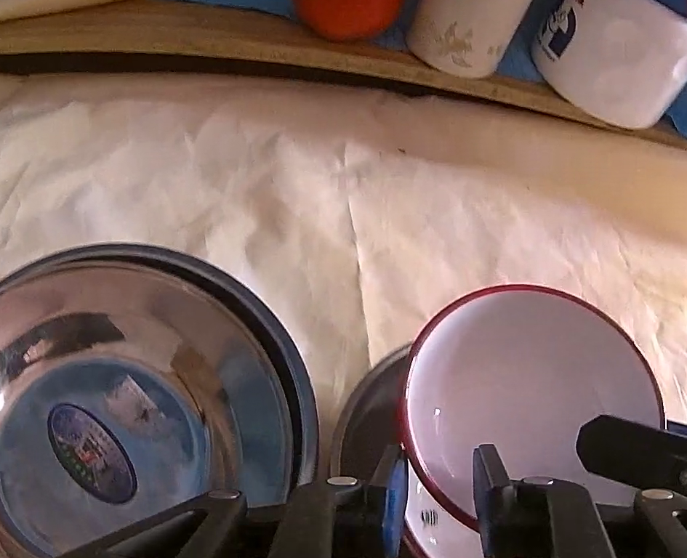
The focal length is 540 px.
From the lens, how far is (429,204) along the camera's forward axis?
0.344 m

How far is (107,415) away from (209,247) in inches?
4.24

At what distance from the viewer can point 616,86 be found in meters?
0.317

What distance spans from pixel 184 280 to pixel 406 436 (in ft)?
0.430

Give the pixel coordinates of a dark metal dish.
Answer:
[365, 410]

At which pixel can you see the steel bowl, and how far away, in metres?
[93,429], 0.203 metres

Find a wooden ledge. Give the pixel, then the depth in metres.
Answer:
(147, 34), 0.301 metres

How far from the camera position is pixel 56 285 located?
0.716ft

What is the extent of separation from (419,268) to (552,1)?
22.8cm

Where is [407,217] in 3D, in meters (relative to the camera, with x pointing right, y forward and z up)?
(0.039, 0.331, 0.038)

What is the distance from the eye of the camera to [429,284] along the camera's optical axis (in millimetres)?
297

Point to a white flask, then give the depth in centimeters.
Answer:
[481, 3], 29.2 centimeters

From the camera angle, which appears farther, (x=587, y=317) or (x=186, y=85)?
(x=186, y=85)

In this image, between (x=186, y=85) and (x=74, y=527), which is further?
(x=186, y=85)

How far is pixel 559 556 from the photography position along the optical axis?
0.069 m

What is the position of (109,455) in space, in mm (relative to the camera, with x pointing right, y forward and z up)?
(-97, 198, -68)

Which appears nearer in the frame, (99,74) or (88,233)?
(88,233)

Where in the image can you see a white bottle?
(624,46)

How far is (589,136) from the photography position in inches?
14.61

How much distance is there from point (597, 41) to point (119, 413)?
345mm

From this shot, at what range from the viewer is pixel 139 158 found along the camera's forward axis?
31.7cm

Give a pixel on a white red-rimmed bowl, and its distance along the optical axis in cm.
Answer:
(531, 378), 16.7 cm

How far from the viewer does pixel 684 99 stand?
0.363 m
